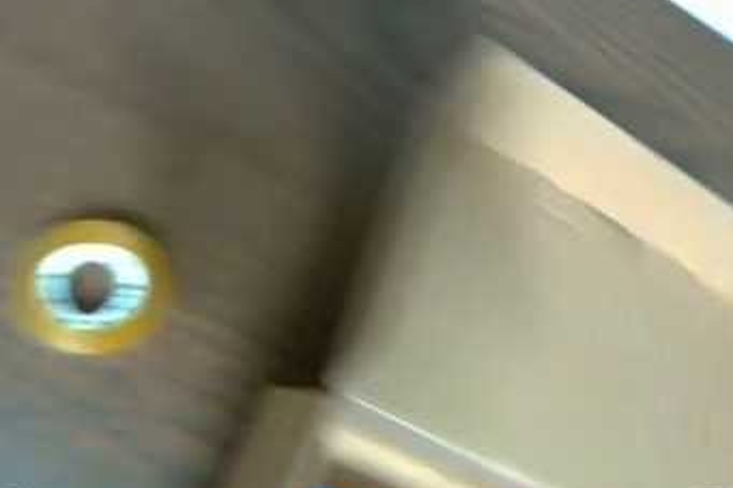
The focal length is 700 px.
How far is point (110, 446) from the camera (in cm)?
29.1
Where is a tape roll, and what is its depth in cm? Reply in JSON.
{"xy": [93, 244], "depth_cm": 28.1}
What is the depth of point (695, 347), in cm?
30.2
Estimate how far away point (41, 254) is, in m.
0.280
